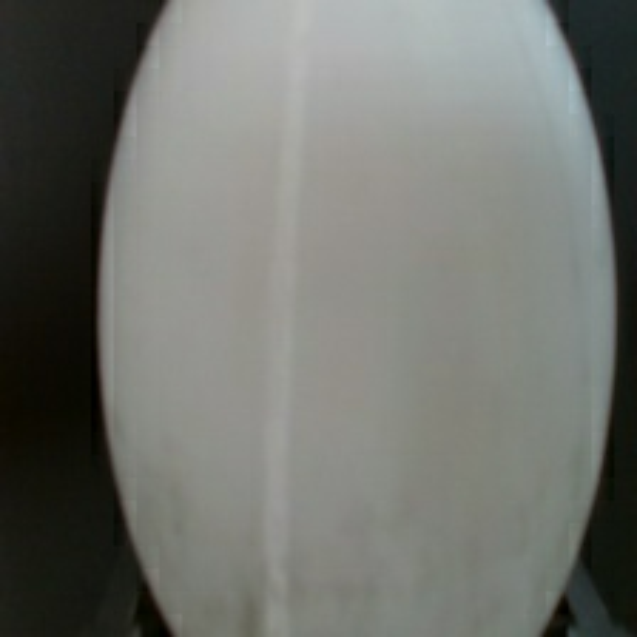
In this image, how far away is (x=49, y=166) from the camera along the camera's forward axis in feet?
0.27

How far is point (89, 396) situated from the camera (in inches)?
3.63

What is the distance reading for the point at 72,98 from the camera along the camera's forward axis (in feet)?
0.27

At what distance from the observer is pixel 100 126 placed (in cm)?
8.3

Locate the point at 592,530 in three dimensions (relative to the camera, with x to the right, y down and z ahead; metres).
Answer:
(0.068, 0.031, 0.113)

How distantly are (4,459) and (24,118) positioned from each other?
40 mm

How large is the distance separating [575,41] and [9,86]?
107mm

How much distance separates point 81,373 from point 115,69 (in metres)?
0.04

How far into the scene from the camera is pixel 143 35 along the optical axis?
0.265ft

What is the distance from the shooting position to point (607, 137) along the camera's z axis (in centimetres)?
9.5

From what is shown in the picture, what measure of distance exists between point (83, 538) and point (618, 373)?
12.2cm

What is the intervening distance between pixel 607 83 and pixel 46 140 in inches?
4.33

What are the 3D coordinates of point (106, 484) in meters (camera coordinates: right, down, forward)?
(-0.046, 0.020, 0.096)

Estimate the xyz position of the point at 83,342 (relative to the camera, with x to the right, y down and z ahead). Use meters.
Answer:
(-0.048, 0.003, 0.090)

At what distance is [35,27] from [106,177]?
18 millimetres

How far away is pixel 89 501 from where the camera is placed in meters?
0.10

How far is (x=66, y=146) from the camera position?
83mm

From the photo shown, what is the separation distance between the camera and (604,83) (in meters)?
0.09
